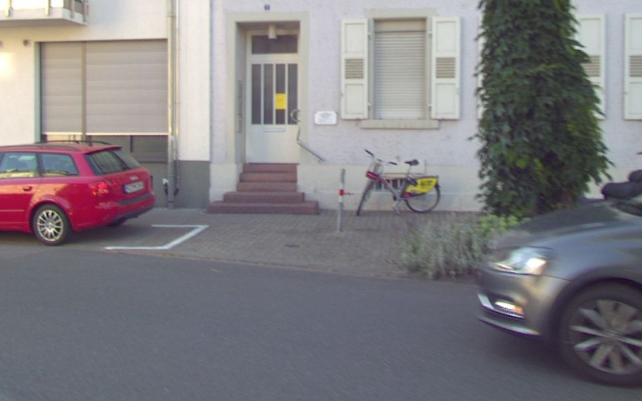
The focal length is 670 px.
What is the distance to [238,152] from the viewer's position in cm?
1327

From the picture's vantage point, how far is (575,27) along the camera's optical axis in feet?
23.8

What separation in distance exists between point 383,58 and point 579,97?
5765 millimetres

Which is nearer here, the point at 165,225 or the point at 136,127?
the point at 165,225

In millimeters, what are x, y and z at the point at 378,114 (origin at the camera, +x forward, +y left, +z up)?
(12698, -1098, 1598)

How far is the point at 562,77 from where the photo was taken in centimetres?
721

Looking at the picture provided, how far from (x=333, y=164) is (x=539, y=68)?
5.89 metres

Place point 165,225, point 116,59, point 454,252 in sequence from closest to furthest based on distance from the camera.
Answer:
point 454,252 → point 165,225 → point 116,59

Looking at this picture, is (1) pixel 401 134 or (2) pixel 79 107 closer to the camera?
(1) pixel 401 134

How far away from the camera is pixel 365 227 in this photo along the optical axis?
1173 centimetres

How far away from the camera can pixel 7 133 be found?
533 inches

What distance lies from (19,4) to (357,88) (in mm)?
7666

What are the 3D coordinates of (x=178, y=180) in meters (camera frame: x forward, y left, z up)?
(13.10, 2.81, 0.38)

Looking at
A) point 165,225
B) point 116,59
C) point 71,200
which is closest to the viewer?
point 71,200

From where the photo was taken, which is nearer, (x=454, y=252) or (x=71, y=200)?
(x=454, y=252)

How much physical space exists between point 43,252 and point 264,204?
4149 mm

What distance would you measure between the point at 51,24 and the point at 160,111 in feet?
8.50

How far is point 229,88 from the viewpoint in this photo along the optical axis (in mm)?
12828

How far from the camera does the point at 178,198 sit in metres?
13.1

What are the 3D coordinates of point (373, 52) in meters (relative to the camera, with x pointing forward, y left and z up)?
(12.50, -0.99, 2.73)

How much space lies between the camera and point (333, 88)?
41.3 ft

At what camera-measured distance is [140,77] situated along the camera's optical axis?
13226 mm

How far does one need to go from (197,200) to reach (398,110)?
4237 millimetres
